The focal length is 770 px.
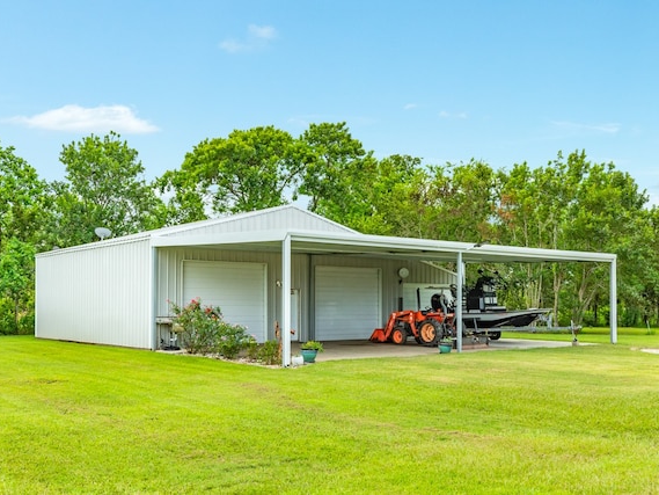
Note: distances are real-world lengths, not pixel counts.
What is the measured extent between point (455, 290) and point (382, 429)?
11.7 metres

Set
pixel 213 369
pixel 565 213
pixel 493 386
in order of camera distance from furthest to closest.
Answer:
pixel 565 213 → pixel 213 369 → pixel 493 386

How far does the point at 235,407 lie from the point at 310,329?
1138 cm

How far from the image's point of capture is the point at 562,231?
2564cm

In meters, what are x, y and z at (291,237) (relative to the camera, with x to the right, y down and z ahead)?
(-0.62, -0.17, 12.49)

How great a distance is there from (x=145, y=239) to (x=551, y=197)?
15.3 meters

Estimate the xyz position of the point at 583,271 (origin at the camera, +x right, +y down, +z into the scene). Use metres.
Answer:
(8.67, 0.83, 26.23)

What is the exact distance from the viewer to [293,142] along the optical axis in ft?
110

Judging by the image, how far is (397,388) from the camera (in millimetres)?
9455

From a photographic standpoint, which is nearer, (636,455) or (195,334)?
(636,455)

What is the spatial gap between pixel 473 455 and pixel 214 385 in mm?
4756

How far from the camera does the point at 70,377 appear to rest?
10891 millimetres

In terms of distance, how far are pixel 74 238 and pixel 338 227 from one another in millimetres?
11877

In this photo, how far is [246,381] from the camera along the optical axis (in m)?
10.2

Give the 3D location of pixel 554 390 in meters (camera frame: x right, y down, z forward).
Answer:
(2.70, 1.71, 9.24)

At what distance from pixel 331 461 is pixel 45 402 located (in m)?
4.22

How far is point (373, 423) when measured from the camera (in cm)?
719

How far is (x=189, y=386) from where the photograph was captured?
9.78m

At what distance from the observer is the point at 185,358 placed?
13.7 meters

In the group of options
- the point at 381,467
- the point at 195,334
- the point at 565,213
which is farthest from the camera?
the point at 565,213

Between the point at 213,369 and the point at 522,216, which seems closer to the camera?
the point at 213,369

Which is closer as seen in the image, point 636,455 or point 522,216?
point 636,455

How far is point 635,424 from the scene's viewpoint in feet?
23.2
